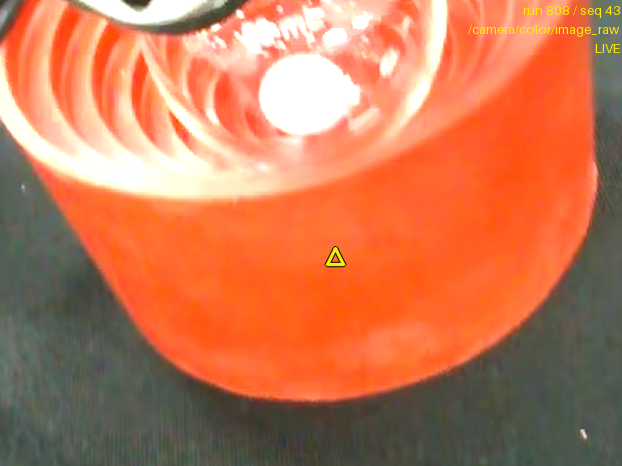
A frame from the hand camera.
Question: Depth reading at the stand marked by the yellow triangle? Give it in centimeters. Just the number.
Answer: 14.1

